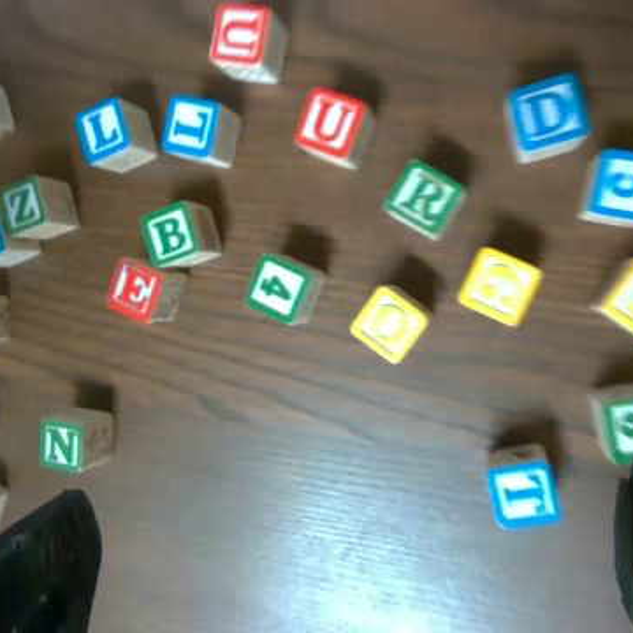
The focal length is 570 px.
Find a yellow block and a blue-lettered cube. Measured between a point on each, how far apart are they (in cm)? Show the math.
Yellow block: pixel (389, 326), depth ≈ 28.8 cm
Blue-lettered cube: pixel (545, 106), depth ≈ 26.4 cm
Difference across the image ≈ 12.5 cm
Depth difference = 28.8 − 26.4 = 2.4 cm
Total distance = √(difference across the image² + depth difference²) = √(12.5² + 2.4²) = 12.7 cm
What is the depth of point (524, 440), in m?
0.304
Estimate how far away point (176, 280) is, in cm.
33.3
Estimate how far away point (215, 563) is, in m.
0.354
